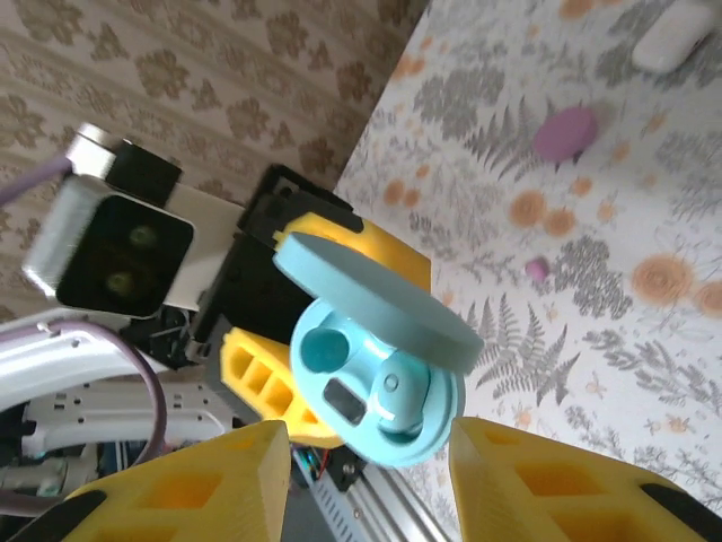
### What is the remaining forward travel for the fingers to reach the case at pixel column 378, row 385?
About 25 millimeters along the axis.

